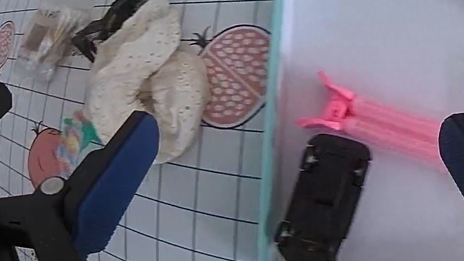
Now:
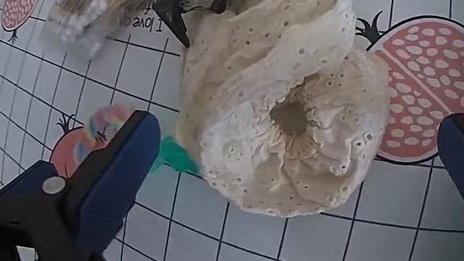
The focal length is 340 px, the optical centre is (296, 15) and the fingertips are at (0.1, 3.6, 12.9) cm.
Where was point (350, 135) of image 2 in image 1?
[172, 106]
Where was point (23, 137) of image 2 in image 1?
[10, 145]
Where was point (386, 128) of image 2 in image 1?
[207, 104]
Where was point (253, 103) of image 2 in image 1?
[111, 92]
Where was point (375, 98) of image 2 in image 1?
[190, 83]
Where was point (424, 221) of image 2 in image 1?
[243, 170]
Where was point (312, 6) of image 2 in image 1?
[140, 30]
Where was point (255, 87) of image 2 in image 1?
[110, 82]
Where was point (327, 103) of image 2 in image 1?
[160, 88]
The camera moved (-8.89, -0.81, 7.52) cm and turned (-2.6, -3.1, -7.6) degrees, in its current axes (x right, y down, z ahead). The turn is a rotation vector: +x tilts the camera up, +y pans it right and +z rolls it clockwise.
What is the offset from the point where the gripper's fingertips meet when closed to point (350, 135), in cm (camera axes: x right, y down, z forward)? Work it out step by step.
Same point in image 1: (172, 106)
Lens distortion: too large to triangulate
Depth by eye ≈ 11.9 cm
Right of the camera ≈ 2.0 cm
Down from the camera ≈ 4.5 cm
From the fingertips = (right, down, depth) - fingertips = (2.0, 4.5, 11.9) - (0.1, 3.6, 12.9) = (1.9, 0.9, -1.0) cm
If I closed now, would that point be between the fingertips? yes
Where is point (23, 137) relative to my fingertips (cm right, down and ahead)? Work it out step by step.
Same point in image 1: (10, 145)
Lens distortion: too large to triangulate
Depth by eye ≈ 18.1 cm
Right of the camera ≈ -20.5 cm
Down from the camera ≈ 9.2 cm
From the fingertips = (right, down, depth) - fingertips = (-20.5, 9.2, 18.1) - (0.1, 3.6, 12.9) = (-20.6, 5.6, 5.2) cm
If I closed now, would that point be between the fingertips? no
